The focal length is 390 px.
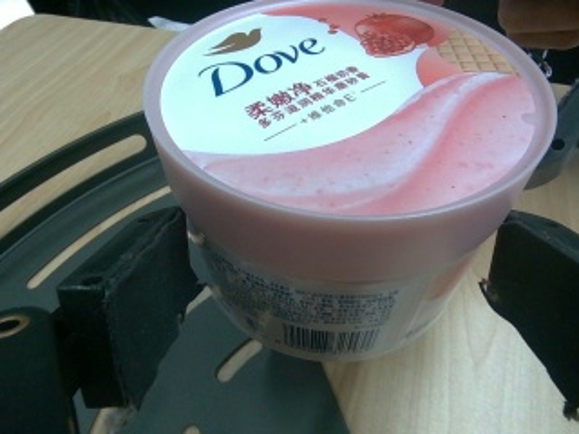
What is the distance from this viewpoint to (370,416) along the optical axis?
16.7 centimetres

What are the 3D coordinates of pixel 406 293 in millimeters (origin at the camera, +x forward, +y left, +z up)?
(78, -23, -15)

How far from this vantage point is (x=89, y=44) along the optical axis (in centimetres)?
37.5

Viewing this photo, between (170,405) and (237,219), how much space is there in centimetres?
14.4

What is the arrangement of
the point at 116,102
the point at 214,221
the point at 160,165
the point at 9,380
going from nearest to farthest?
the point at 9,380 → the point at 214,221 → the point at 160,165 → the point at 116,102

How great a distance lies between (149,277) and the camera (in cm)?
7.7

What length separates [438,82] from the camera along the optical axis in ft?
0.265

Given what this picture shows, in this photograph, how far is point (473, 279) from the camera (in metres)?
0.203

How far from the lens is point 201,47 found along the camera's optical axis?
0.088 meters

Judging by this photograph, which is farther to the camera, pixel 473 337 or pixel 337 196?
pixel 473 337

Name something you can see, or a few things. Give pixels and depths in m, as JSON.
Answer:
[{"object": "barcode label", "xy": [332, 337], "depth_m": 0.089}, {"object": "pink tub", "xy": [346, 181], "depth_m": 0.065}]

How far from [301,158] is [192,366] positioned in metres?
0.149

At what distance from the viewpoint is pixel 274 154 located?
0.069m

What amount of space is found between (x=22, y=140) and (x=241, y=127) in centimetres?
29.3

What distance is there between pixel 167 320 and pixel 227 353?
0.111m

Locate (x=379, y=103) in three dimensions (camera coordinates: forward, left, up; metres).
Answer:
(0.077, -0.018, 0.022)

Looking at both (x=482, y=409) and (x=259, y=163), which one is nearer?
(x=259, y=163)

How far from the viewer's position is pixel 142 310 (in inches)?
2.91
